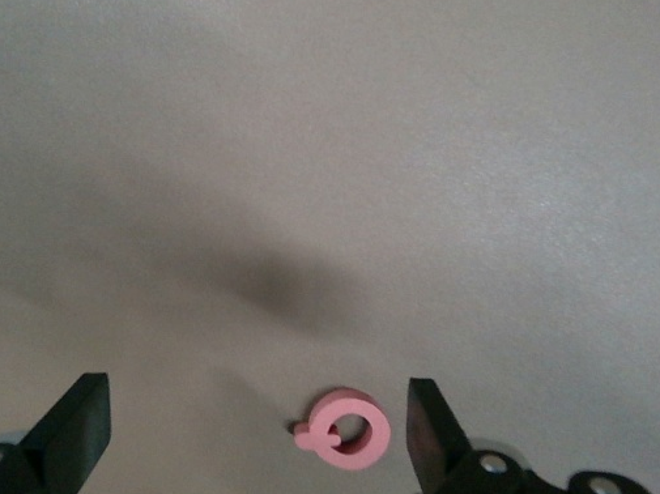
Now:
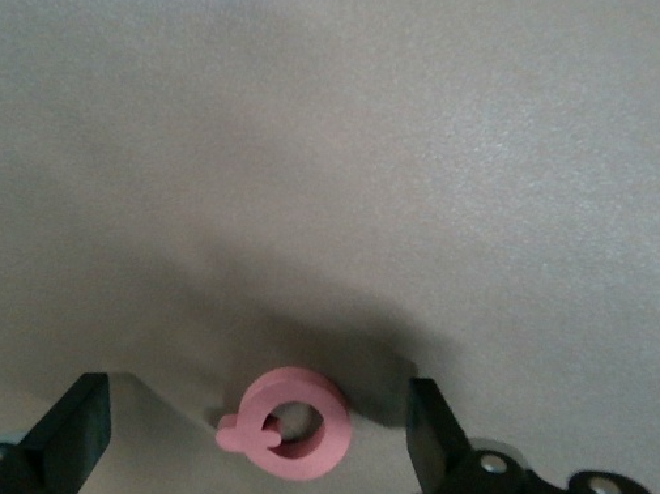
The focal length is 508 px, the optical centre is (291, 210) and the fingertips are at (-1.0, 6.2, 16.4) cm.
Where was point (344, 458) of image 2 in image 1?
[384, 453]
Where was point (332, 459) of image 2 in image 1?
[377, 454]
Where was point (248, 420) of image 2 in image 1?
[318, 427]
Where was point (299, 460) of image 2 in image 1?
[354, 455]
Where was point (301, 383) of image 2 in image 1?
[355, 400]
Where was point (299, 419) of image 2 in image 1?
[354, 427]
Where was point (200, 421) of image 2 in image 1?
[281, 428]
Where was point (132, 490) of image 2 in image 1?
[226, 480]
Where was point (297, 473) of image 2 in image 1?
[352, 465]
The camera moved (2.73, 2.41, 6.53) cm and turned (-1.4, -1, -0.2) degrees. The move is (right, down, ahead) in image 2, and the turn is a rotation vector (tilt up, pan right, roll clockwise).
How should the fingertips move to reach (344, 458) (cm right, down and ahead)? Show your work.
In image 1: (384, 453)
Lens distortion: small
With the camera's turn undone = (384, 453) rotated by (1.4, 1, 0.2) degrees = (391, 439)
Shift in x = 391 − 344 = 47 px
Pixels from centre = 391 − 291 = 100 px
Depth = (focal length × move right − pixels from centre × move ahead) / shift = (508 × 2.73 − 100 × 6.53) / 47 = (1386.84 − 653) / 47 = 733.84 / 47 = 15.6 cm
Right of the camera = (x − centre x) × depth / focal length = (344 − 291) × 15.6 / 508 = 1.6 cm
Down from the camera = (y − centre y) × depth / focal length = (458 − 210) × 15.6 / 508 = 7.6 cm
Offset = (right, down, depth) − fingertips = (1.6, 7.6, 15.6) − (-1.0, 6.2, 16.4) = (2.6, 1.4, -0.8) cm
Between the fingers? maybe
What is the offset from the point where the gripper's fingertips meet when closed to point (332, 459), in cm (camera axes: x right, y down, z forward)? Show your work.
In image 1: (377, 454)
Lens distortion: small
With the camera's turn undone = (377, 454) rotated by (1.4, 1, 0.2) degrees = (384, 440)
Shift in x = 384 − 332 = 52 px
Pixels from centre = 384 − 291 = 93 px
Depth = (focal length × move right − pixels from centre × move ahead) / shift = (508 × 2.73 − 93 × 6.53) / 52 = (1386.84 − 607.29) / 52 = 779.55 / 52 = 15.0 cm
Right of the camera = (x − centre x) × depth / focal length = (332 − 291) × 15.0 / 508 = 1.2 cm
Down from the camera = (y − centre y) × depth / focal length = (459 − 210) × 15.0 / 508 = 7.4 cm
Offset = (right, down, depth) − fingertips = (1.2, 7.4, 15.0) − (-1.0, 6.2, 16.4) = (2.2, 1.2, -1.4) cm
Between the fingers? maybe
